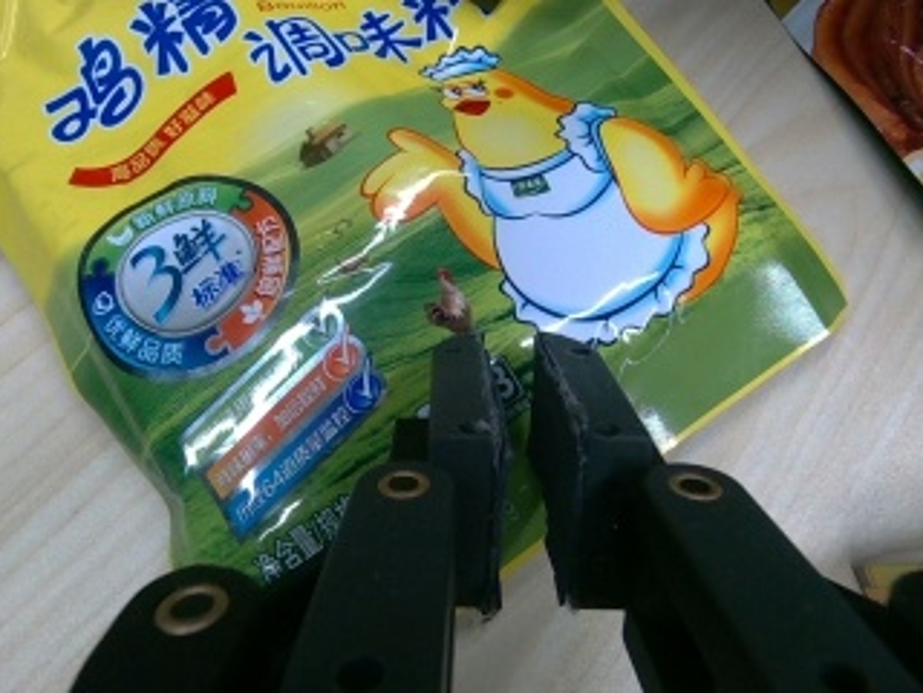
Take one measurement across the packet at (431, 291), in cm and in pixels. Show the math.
Physical size ~ 16.3 cm
Opposite edges: (30, 291), (837, 291)
Apparent size = 837 - 30 = 807 px
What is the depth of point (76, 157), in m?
0.127
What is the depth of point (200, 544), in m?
0.097
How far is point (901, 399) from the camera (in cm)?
12.7
